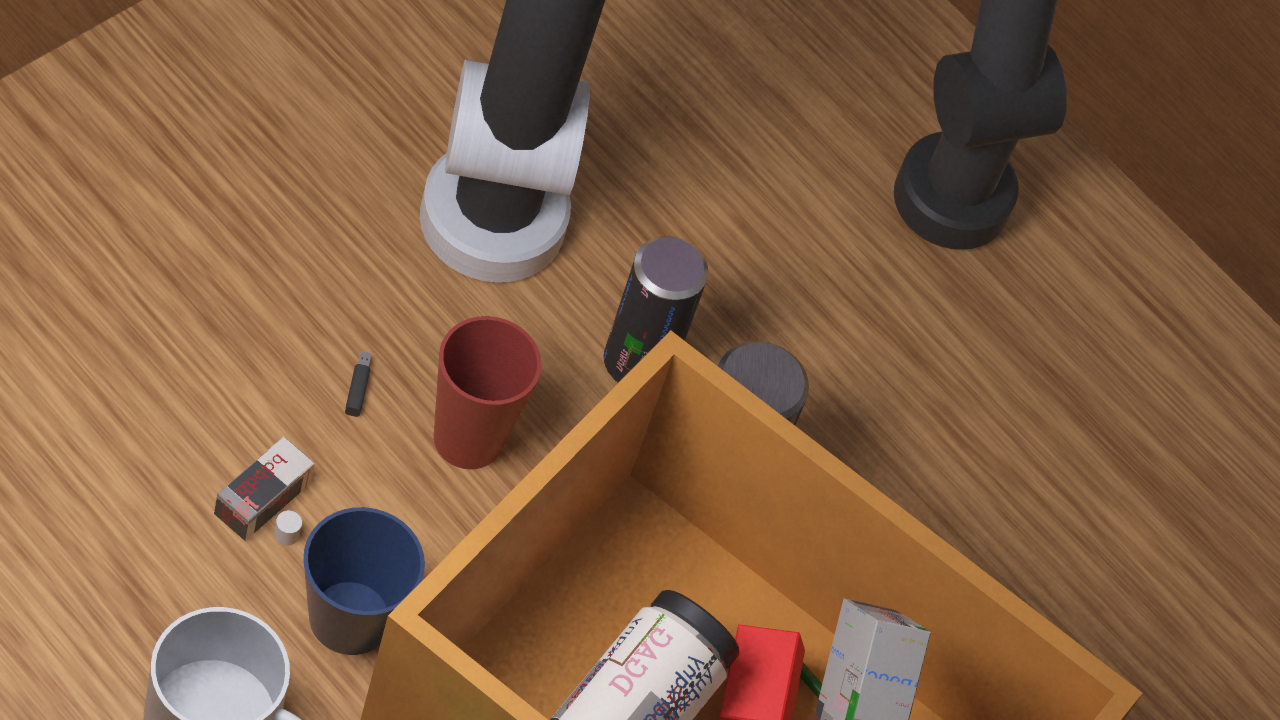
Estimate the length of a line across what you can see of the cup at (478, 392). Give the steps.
Actual size ≈ 6.3 cm
Edges: (437, 389), (528, 396)
Apparent size = √((528 - 437)² + (396 - 389)²) = 91 px
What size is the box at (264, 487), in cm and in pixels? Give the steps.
Actual size ≈ 7.2 cm
Edges: (225, 522), (303, 454)
Apparent size = √((303 - 225)² + (522 - 454)²) = 103 px
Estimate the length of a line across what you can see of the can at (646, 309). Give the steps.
Actual size ≈ 5.2 cm
Edges: (620, 301), (690, 324)
Apparent size = √((690 - 620)² + (324 - 301)²) = 74 px
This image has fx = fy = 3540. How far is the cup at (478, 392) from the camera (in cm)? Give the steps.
Distance = focal length · actual size / apparent size = 3540 · 6.3 / 91 = 245.1 cm
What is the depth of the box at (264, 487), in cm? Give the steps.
Distance = focal length · actual size / apparent size = 3540 · 7.2 / 103 = 247.5 cm
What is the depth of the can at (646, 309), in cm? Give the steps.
Distance = focal length · actual size / apparent size = 3540 · 5.2 / 74 = 248.8 cm
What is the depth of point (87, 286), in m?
2.546
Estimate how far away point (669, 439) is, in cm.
247.7
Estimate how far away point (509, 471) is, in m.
2.529
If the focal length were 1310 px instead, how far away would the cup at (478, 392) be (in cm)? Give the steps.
Distance = focal length · actual size / apparent size = 1310 · 6.3 / 91 = 90.7 cm
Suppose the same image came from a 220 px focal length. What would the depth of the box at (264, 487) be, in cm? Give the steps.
Distance = focal length · actual size / apparent size = 220 · 7.2 / 103 = 15.4 cm
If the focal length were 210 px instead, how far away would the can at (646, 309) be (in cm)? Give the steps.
Distance = focal length · actual size / apparent size = 210 · 5.2 / 74 = 14.8 cm
